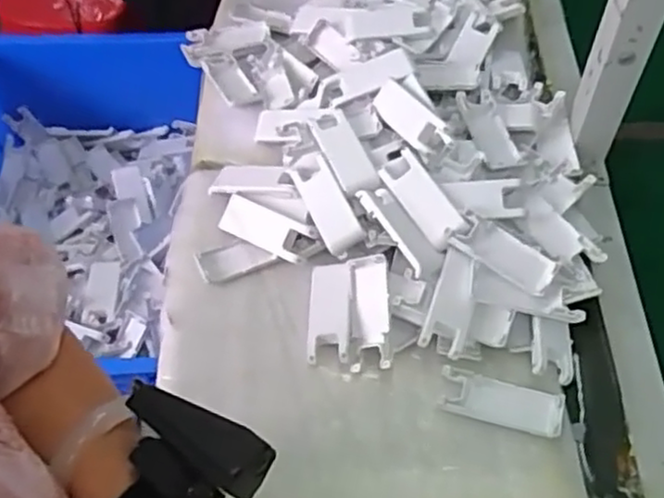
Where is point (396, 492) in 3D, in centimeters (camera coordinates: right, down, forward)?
(5.2, 19.4, 55.6)

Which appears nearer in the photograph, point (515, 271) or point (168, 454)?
point (168, 454)

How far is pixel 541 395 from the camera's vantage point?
0.600 m

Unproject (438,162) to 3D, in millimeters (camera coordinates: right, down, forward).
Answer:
(104, -85, 681)

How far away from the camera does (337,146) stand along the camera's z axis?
697 millimetres

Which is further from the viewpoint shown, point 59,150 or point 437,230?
point 59,150

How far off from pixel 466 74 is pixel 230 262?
13.17 inches

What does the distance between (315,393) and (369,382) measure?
0.161ft

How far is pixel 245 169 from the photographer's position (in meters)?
0.723

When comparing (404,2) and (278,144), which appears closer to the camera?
(278,144)

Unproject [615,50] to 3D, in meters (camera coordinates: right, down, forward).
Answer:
(0.259, -0.181, 0.637)

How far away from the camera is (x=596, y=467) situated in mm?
578

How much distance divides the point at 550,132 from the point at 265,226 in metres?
0.323

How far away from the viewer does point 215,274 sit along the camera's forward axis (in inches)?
26.77

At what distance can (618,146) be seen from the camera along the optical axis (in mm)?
761

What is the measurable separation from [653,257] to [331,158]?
1.163 feet

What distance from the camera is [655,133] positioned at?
30.87 inches

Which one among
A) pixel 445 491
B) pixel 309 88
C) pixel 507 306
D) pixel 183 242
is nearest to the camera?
pixel 445 491

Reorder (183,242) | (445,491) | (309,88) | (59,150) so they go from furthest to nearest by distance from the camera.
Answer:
(59,150), (309,88), (183,242), (445,491)

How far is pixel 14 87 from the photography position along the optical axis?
1021mm

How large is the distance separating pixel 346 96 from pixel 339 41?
0.104 metres

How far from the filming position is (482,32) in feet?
2.647

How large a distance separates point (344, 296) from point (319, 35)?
34.2cm
